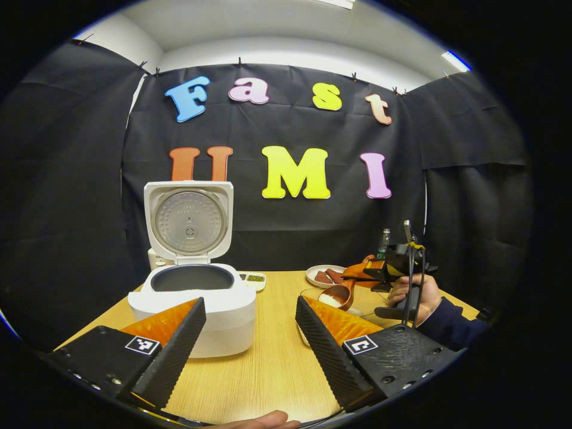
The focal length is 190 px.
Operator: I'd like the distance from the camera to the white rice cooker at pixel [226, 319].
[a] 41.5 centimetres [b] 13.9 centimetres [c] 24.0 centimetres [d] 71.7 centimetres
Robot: [c]
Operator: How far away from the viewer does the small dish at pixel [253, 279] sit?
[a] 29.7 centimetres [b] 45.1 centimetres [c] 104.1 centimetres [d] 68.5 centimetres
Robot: [d]
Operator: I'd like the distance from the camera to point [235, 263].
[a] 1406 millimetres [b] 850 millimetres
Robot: [b]
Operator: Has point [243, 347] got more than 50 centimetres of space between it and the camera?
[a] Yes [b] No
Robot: [b]
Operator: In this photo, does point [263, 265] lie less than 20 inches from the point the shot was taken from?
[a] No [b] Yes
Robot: [a]
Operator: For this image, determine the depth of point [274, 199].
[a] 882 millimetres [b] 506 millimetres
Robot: [a]
